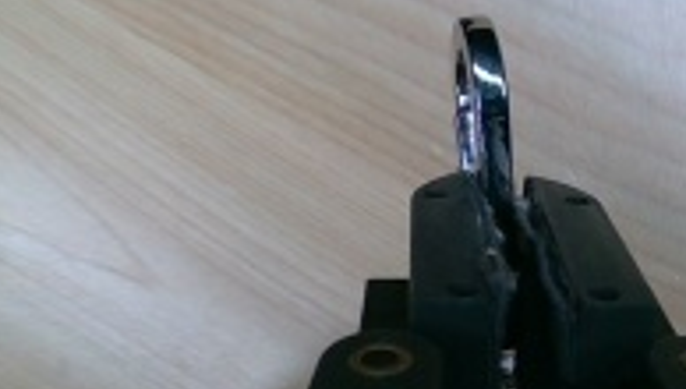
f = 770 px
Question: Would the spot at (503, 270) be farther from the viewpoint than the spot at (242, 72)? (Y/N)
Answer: N.

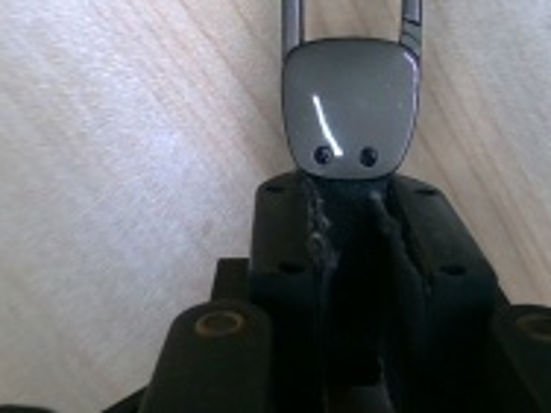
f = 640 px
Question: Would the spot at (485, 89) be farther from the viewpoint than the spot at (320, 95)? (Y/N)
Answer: Y.

